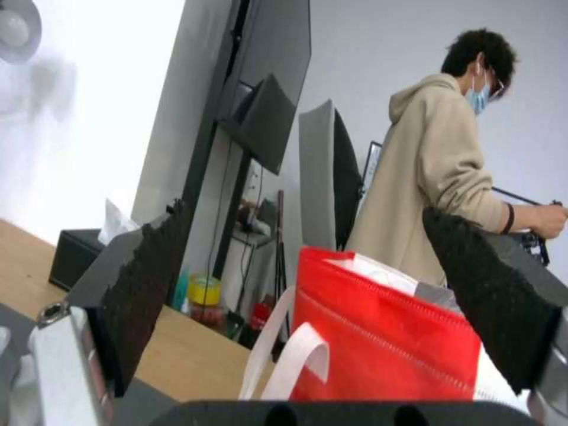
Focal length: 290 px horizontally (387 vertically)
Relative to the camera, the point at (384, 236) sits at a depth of 1.07 m.
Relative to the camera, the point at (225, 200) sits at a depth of 1.43 m.
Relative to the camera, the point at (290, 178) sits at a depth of 2.91 m.
